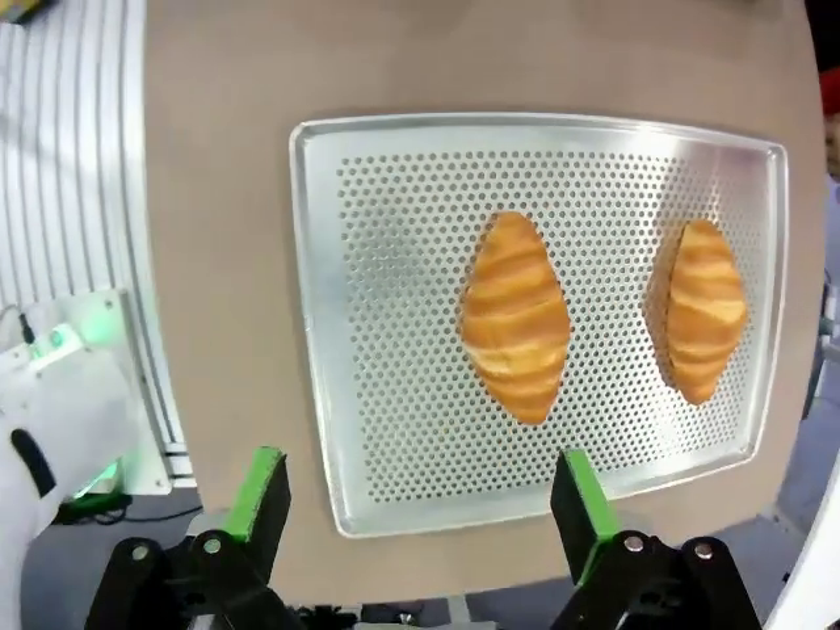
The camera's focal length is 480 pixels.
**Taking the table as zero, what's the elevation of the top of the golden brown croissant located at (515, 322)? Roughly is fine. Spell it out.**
five centimetres

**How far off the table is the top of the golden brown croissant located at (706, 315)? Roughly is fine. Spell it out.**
five centimetres

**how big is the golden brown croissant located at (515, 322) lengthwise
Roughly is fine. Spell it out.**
fourteen centimetres

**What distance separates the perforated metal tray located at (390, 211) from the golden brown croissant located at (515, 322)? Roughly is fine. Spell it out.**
eleven centimetres

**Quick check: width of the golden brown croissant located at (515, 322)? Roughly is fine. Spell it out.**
seven centimetres

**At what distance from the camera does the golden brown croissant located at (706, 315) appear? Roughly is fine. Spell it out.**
thirty centimetres

